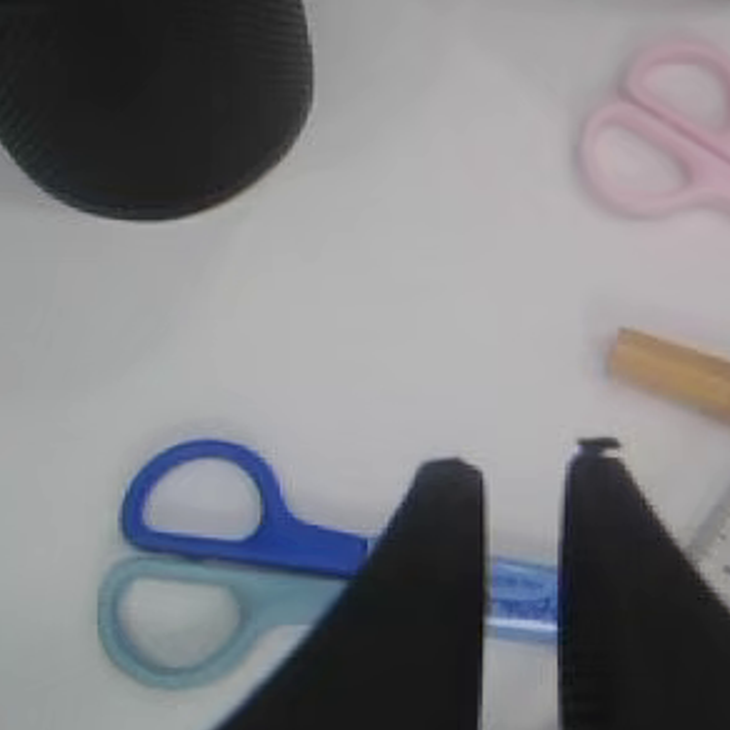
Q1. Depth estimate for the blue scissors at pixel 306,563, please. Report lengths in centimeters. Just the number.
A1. 26.1

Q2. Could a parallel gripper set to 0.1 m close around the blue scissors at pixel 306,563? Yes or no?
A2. yes

